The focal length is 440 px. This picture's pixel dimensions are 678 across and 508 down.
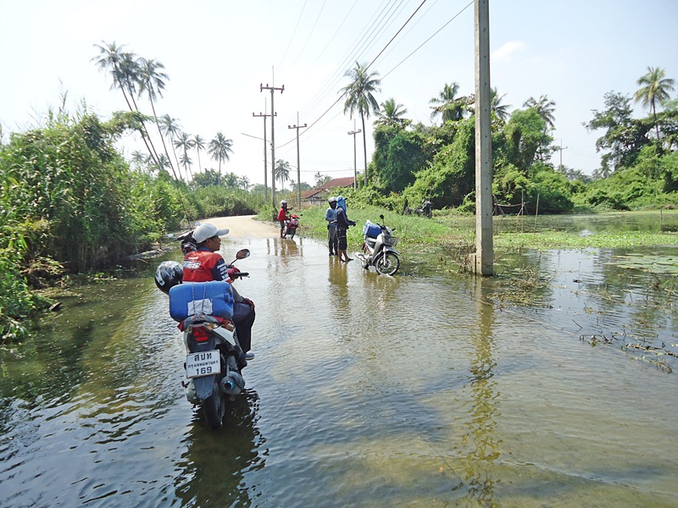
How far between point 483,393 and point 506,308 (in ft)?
11.0

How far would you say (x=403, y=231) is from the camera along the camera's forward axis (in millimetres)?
18688

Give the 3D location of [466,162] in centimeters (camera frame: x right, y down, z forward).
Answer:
(1131, -808, 3862)

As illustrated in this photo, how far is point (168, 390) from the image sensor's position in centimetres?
452

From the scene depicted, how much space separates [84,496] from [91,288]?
8155 mm

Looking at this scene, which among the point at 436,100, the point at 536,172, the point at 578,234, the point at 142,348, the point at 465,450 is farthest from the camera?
the point at 436,100

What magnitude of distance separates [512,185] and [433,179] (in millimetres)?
7146

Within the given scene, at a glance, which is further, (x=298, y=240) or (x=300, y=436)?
(x=298, y=240)

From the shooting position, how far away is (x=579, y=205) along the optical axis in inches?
1665

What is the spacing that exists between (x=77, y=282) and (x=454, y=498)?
34.6 ft

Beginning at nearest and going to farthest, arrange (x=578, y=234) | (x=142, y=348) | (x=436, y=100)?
1. (x=142, y=348)
2. (x=578, y=234)
3. (x=436, y=100)

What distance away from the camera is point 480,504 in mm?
2643

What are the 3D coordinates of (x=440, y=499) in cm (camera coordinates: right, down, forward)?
(63, 152, 269)

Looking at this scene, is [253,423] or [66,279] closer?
[253,423]

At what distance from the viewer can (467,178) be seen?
39.9m

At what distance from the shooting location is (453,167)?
130 feet

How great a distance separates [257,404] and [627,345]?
443cm

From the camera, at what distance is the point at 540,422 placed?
11.8 feet

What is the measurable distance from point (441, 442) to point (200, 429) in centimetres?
200

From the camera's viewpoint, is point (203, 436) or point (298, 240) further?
point (298, 240)

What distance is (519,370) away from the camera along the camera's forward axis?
4.65 m

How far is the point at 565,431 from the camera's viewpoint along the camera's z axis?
3432mm

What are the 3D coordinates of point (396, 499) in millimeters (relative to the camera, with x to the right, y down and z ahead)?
(356, 1534, 2713)
